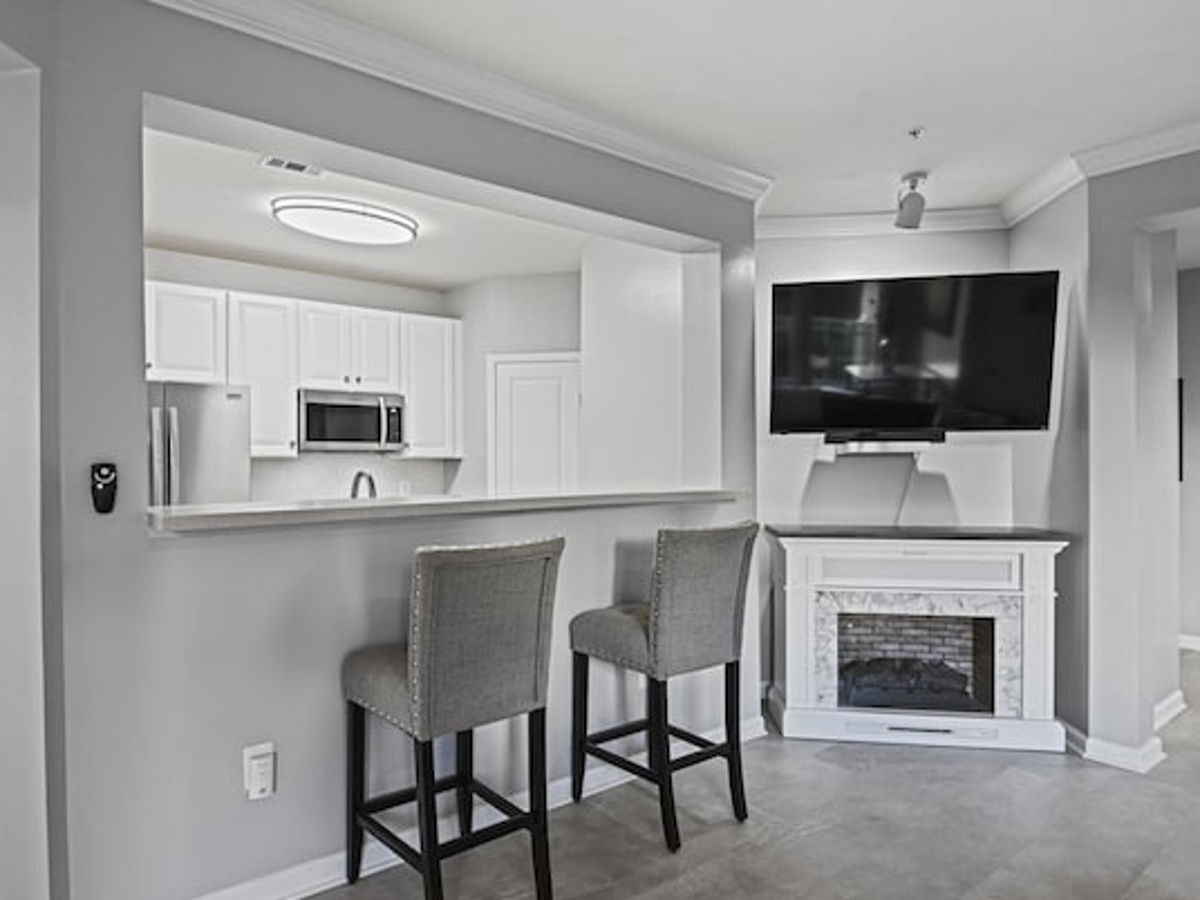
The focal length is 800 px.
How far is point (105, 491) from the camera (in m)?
1.950
